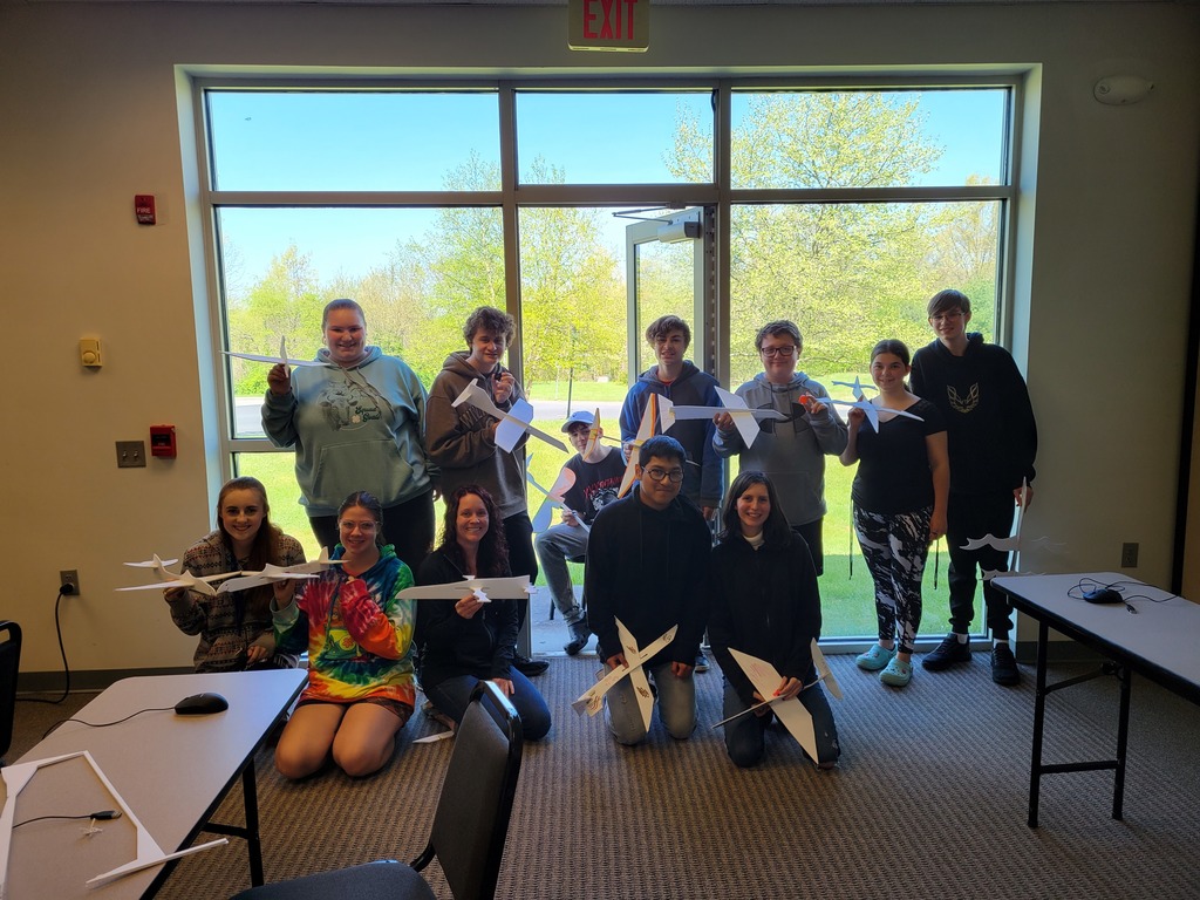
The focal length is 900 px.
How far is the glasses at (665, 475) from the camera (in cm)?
342.9
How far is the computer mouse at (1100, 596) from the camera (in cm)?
269.5
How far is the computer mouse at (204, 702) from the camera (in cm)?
200.8
